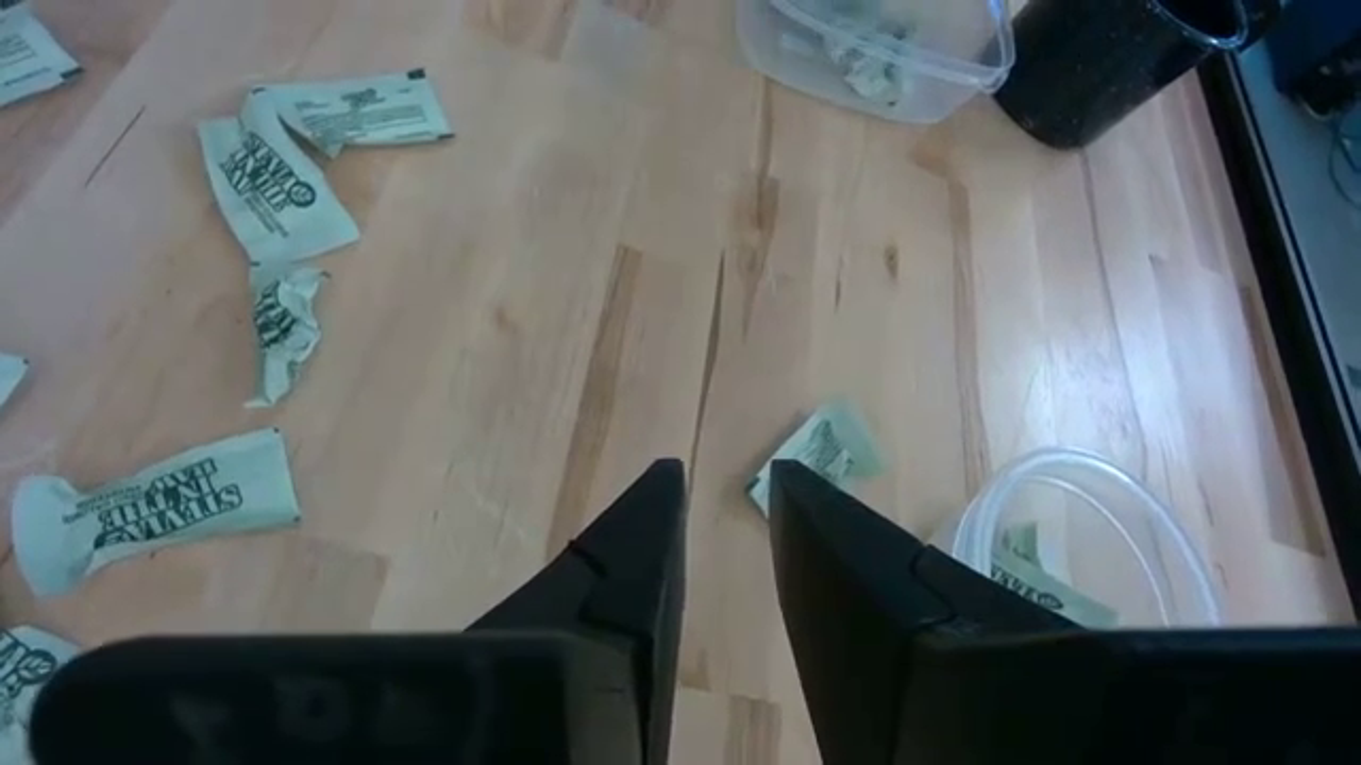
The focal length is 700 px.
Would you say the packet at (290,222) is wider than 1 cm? Yes
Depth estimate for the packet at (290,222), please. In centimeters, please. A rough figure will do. Approx. 23 cm
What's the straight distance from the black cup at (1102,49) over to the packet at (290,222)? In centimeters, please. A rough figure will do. Approx. 39 cm
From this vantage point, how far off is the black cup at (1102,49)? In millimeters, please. Approx. 357 mm
